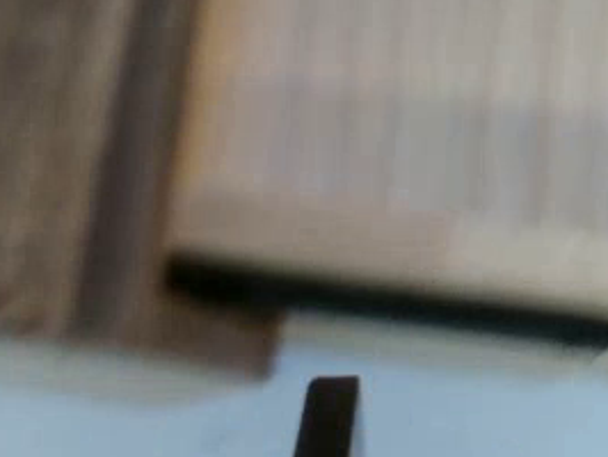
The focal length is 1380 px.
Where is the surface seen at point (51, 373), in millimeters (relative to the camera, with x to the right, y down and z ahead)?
(-83, 48, 470)

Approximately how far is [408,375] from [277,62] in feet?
0.358

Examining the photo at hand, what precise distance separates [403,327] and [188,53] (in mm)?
138

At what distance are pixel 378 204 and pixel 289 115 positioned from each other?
1.64 inches

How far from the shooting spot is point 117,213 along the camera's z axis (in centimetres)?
32.5

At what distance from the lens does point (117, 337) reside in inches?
12.77

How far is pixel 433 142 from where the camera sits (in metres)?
0.433

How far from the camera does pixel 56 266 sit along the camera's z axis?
1.066 ft

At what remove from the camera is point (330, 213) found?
335mm

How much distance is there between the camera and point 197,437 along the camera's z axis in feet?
1.490

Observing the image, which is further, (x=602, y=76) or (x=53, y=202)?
(x=602, y=76)

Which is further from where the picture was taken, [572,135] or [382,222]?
[572,135]

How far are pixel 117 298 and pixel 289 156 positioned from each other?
0.131m

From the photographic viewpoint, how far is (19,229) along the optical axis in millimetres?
329

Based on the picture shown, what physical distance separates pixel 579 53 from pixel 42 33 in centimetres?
17.3

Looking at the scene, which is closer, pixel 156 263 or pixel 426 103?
pixel 156 263

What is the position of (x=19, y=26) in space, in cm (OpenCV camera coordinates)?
(-6.9, -4.9, 34.0)

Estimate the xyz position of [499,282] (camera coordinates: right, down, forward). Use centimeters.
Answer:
(4.6, 1.3, 32.5)

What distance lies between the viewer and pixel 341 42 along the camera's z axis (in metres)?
0.444

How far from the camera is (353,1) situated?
44.5 cm

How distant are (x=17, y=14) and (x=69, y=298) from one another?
2.85 inches
